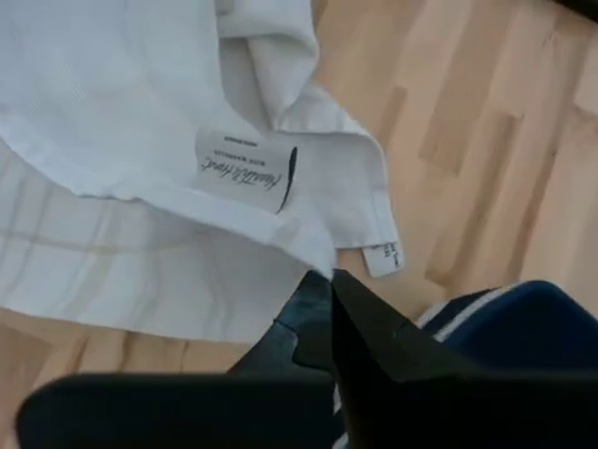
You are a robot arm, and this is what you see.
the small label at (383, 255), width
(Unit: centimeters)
About 3.5 centimeters.
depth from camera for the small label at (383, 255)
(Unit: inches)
About 14.4 inches.
